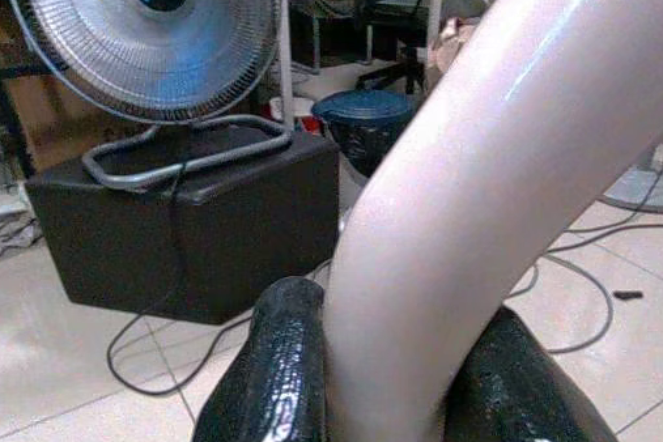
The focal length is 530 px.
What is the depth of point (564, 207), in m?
0.061
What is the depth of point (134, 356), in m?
0.954
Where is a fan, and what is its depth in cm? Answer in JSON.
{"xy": [144, 21], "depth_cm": 84.5}
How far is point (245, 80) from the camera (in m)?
0.927
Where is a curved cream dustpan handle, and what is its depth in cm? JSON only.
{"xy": [530, 149], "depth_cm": 5.8}
